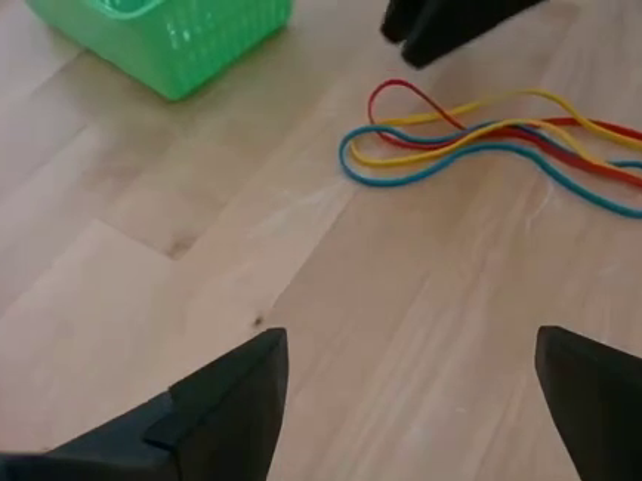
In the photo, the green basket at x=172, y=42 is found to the left of the gripper.
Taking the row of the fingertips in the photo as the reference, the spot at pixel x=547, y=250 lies above it.
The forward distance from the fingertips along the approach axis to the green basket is 0.141 m.
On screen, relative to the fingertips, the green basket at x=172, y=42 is higher.
